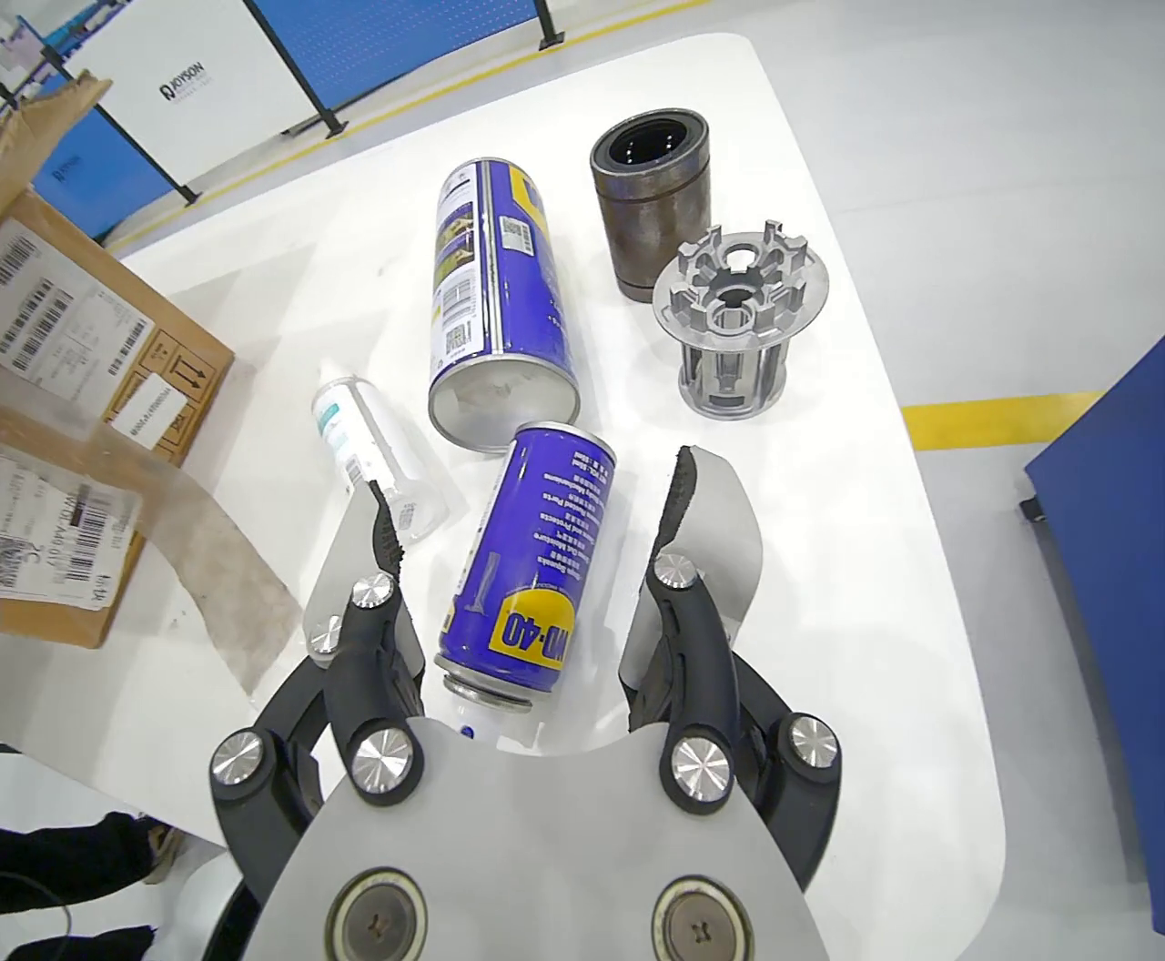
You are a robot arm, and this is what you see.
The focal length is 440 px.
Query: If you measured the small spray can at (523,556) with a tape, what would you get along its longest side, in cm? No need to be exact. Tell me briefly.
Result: I'd say 10 centimetres.
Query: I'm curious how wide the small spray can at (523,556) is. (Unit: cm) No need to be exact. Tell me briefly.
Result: Close to 4 centimetres.
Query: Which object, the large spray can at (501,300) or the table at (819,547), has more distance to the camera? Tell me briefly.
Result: The more distant is the large spray can.
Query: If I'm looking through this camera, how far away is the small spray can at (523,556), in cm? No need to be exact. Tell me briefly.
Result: Around 15 centimetres.
